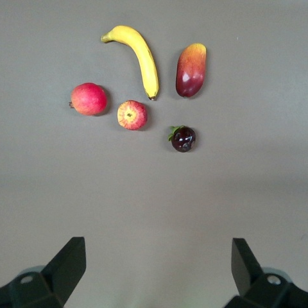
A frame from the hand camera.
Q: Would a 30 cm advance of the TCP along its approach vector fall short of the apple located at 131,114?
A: yes
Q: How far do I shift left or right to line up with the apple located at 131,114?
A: The TCP must translate sideways to align with the apple located at 131,114, by 0.085 m left.
